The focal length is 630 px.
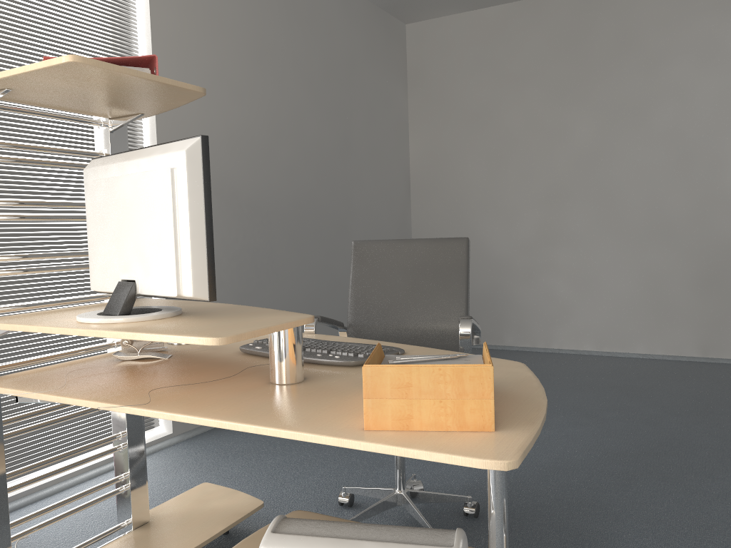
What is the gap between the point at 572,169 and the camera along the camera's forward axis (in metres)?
5.25

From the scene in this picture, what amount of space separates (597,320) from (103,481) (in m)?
3.96

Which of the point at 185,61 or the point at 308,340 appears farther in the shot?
the point at 185,61

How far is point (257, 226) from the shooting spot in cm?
397

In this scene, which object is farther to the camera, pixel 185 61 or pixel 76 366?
pixel 185 61

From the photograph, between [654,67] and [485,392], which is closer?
[485,392]

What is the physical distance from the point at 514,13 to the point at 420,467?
13.5 ft

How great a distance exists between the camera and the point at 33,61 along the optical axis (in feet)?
8.99

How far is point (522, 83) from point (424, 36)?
1042 mm

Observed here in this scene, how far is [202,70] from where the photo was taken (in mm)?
3542

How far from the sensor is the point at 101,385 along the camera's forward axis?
1523 millimetres

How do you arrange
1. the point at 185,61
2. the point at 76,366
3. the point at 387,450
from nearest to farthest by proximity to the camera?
the point at 387,450, the point at 76,366, the point at 185,61

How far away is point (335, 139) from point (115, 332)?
3659 millimetres

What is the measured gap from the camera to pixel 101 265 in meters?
1.66

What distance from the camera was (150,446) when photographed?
3220 millimetres

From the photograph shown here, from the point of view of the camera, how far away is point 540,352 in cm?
545

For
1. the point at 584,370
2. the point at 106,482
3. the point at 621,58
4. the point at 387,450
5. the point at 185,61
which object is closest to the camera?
the point at 387,450

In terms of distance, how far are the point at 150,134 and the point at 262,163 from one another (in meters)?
0.87

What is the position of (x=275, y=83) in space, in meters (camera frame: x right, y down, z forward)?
(-0.59, -1.24, 4.13)

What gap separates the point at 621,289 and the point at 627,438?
2206mm

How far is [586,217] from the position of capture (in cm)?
523

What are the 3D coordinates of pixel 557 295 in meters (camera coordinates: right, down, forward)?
(1.63, 0.18, 5.38)

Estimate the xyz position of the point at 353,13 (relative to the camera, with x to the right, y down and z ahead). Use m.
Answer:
(-0.09, -2.07, 5.02)
